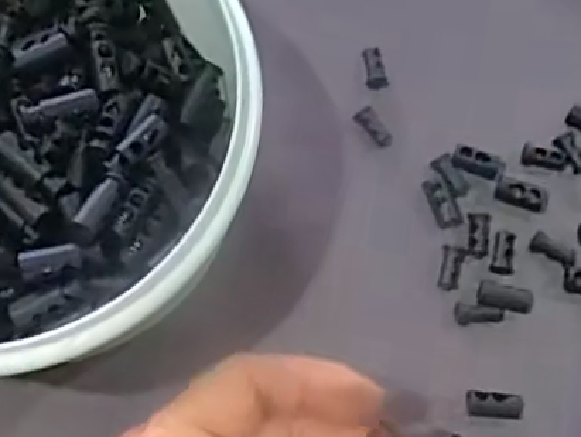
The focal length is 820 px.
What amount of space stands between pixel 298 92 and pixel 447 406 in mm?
133

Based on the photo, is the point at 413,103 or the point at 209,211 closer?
the point at 209,211

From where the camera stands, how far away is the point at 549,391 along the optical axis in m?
0.30

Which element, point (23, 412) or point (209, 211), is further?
point (23, 412)

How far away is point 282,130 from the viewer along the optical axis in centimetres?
32.1

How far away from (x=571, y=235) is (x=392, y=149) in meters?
0.08

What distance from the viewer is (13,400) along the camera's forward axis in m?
0.29

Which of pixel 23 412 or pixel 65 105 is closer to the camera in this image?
pixel 65 105

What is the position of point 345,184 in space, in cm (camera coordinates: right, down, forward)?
(2.1, -1.3, 32.1)

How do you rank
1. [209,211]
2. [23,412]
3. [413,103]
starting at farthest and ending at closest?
[413,103] > [23,412] > [209,211]

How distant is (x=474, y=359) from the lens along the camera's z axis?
30.2cm

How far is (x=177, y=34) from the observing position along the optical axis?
30.6cm

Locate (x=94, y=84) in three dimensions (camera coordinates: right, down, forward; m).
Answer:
(-0.065, -0.044, 0.272)

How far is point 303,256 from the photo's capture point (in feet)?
1.03

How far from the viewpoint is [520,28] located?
338 millimetres

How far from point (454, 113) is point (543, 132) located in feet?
0.12

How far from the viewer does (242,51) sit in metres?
0.26

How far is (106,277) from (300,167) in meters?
0.10

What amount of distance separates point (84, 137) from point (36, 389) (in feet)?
0.31

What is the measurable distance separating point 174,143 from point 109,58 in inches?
1.39

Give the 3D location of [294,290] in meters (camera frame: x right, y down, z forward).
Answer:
(0.002, 0.027, 0.311)

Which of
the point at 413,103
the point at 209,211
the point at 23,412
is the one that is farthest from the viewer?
the point at 413,103

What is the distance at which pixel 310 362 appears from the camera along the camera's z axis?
24.7cm
